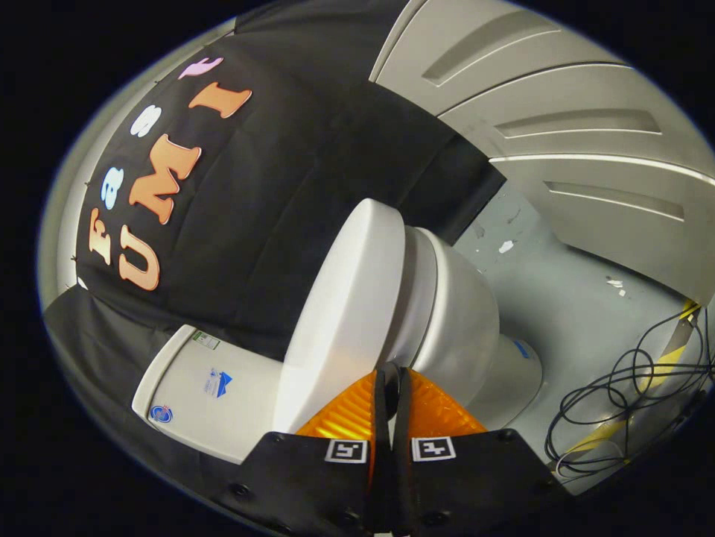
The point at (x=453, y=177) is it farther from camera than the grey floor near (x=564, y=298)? Yes.
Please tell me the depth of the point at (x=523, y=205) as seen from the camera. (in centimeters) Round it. Roughly 74 centimeters.
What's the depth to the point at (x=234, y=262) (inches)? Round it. Roughly 43 inches.
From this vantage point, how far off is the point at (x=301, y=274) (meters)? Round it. Roughly 1.18 meters.
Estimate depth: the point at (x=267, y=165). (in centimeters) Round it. Roughly 90 centimeters.
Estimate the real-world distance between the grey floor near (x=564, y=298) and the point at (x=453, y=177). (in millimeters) Roughly 842 millimeters.
